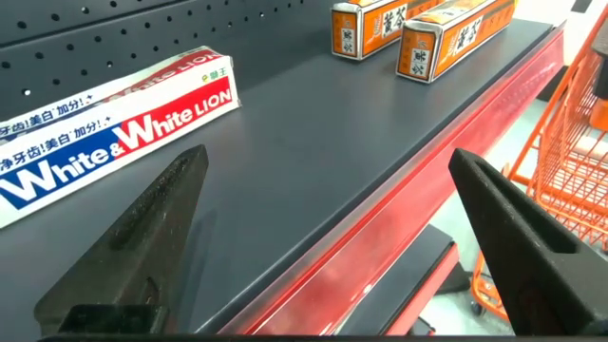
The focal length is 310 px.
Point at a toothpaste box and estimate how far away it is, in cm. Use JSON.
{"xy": [182, 110], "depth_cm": 23.6}
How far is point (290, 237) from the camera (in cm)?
17.2
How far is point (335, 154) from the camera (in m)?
0.219
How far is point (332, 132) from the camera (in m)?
0.237
